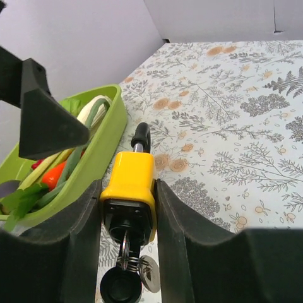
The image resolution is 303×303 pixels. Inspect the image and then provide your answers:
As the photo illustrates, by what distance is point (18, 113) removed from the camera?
0.662 metres

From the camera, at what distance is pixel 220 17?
0.628m

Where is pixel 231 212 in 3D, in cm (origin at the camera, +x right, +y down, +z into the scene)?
(10.1, 7.8, 32.3)

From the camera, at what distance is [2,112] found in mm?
637

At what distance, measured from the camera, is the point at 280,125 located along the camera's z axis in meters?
0.384

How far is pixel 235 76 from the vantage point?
0.517 m

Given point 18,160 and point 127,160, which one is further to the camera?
point 18,160

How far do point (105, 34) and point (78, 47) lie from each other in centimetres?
9.7

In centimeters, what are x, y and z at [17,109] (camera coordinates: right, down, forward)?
(-37.0, -11.6, 65.6)

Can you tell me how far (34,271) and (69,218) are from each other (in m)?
0.036

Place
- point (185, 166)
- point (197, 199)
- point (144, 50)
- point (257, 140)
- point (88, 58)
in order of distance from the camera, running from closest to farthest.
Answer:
1. point (197, 199)
2. point (257, 140)
3. point (185, 166)
4. point (88, 58)
5. point (144, 50)

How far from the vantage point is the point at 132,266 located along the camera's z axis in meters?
0.115

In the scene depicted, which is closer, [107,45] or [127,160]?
[127,160]

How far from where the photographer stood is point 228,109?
0.459 m

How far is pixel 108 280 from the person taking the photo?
0.366ft

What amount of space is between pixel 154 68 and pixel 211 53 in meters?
0.166

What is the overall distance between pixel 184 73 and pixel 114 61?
274mm
